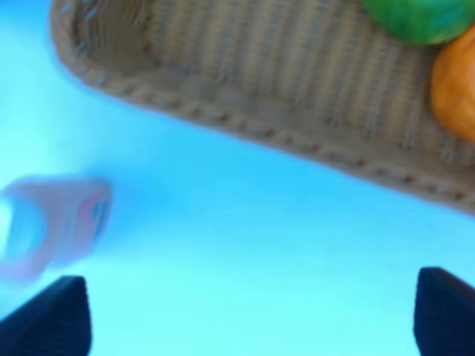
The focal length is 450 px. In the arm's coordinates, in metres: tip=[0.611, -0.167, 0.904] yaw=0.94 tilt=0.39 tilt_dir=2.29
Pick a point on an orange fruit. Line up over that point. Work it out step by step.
Orange fruit: at (453, 85)
Going straight down, the gripper lands at: (219, 224)
Offset right in the picture ≈ 0.132 m
Offset up in the picture ≈ 0.084 m
Picture right, in the arm's axes = (cos(yaw), sin(yaw)) = (cos(0.94), sin(0.94)) = (0.590, 0.808)
Picture up, in the arm's axes = (-sin(yaw), cos(yaw)) = (-0.808, 0.590)
Move = offset right × picture right + offset up × picture up = 0.132 × (0.590, 0.808) + 0.084 × (-0.808, 0.590) = (0.010, 0.156) m
Goal = tip + move = (0.611, -0.167) + (0.010, 0.156) = (0.621, -0.011) m
Distance to move = √(0.010² + 0.156²) = 0.156 m
Already lined up (within 0.02 m)? 0.156 ≥ 0.02, so no
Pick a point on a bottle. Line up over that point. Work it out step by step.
Bottle: at (60, 214)
Going straight down, the gripper lands at: (219, 224)
Offset right in the picture ≈ -0.081 m
Offset up in the picture ≈ 0.015 m
Picture right, in the arm's axes = (cos(yaw), sin(yaw)) = (cos(0.94), sin(0.94)) = (0.590, 0.808)
Picture up, in the arm's axes = (-sin(yaw), cos(yaw)) = (-0.808, 0.590)
Move = offset right × picture right + offset up × picture up = -0.081 × (0.590, 0.808) + 0.015 × (-0.808, 0.590) = (-0.060, -0.057) m
Goal = tip + move = (0.611, -0.167) + (-0.060, -0.057) = (0.551, -0.224) m
Distance to move = √((-0.060)² + (-0.057)²) = 0.083 m
Already lined up (within 0.02 m)? 0.083 ≥ 0.02, so no
